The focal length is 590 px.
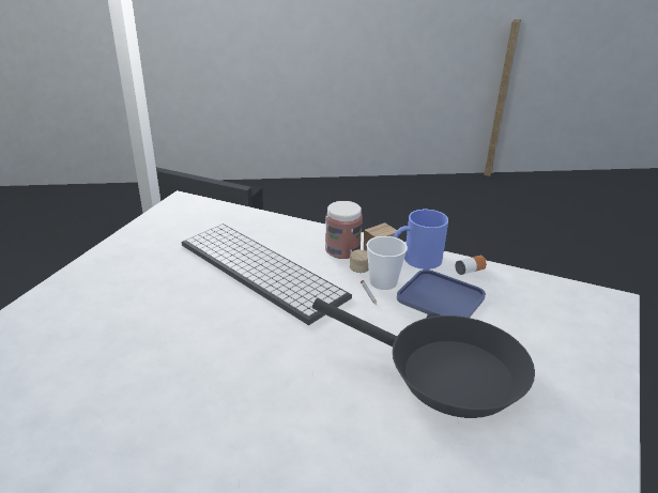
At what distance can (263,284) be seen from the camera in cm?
125.8

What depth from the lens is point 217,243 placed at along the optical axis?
1.402m

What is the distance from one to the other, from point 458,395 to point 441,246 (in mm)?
412

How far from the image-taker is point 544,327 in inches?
46.77

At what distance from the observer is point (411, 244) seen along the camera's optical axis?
4.412 feet

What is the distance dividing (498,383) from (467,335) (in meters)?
0.118

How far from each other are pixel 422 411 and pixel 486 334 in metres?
0.221

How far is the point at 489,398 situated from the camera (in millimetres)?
1013

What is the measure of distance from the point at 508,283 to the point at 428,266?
0.175m

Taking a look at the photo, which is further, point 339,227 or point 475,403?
point 339,227

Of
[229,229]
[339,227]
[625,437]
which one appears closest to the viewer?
[625,437]

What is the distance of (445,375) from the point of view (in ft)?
3.465

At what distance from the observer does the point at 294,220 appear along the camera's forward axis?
1540mm

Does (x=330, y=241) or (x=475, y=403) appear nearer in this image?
(x=475, y=403)

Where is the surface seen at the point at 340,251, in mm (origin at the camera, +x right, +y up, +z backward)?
(27, -13, -1370)

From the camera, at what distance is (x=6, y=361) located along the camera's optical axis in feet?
3.458

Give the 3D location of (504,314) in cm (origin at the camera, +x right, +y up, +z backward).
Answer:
(35.5, -13.9, -122.0)
